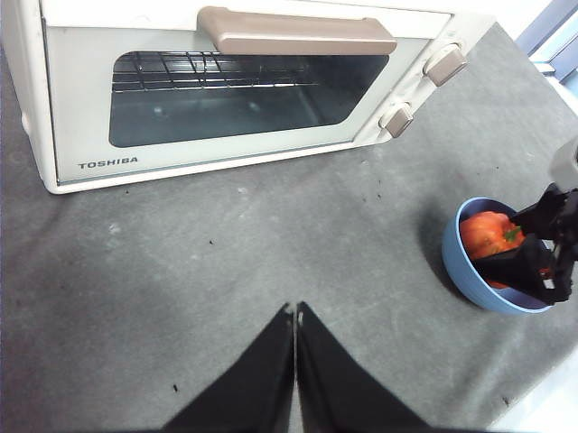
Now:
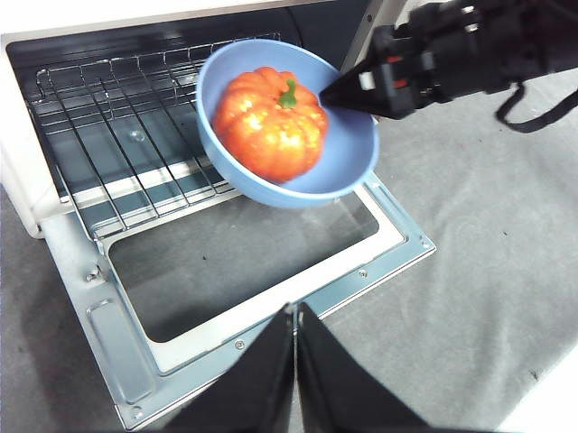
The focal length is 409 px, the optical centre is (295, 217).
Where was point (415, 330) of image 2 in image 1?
[402, 342]
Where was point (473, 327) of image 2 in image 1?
[455, 348]
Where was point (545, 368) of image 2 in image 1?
[516, 396]
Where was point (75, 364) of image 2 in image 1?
[72, 326]
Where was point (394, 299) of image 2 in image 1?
[385, 310]
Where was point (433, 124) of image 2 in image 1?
[437, 151]
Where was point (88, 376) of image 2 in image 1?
[85, 340]
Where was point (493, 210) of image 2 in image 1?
hidden
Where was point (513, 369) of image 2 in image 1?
[487, 392]
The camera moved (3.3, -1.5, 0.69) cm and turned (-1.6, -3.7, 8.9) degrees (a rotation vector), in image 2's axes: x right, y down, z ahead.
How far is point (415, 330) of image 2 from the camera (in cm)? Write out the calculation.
Same point in image 1: (402, 342)
Lens distortion: small
With the camera's turn undone = (402, 342) rotated by (1.6, 3.7, -8.9) degrees = (447, 312)
Shift in x = 447 - 415 = 32 px
Pixels from centre = 447 - 295 = 152 px
Depth = (focal length * move right - pixels from centre * move ahead) / shift = (409 * 3.3 - 152 * 0.69) / 32 = (1349.7 - 104.88) / 32 = 1244.82 / 32 = 38.9 cm
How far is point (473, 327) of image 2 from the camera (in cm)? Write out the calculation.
Same point in image 1: (455, 348)
Lens distortion: small
With the camera's turn undone = (455, 348) rotated by (1.6, 3.7, -8.9) degrees = (503, 310)
Shift in x = 503 - 473 = 30 px
Pixels from centre = 503 - 295 = 208 px
Depth = (focal length * move right - pixels from centre * move ahead) / shift = (409 * 3.3 - 208 * 0.69) / 30 = (1349.7 - 143.52) / 30 = 1206.18 / 30 = 40.2 cm
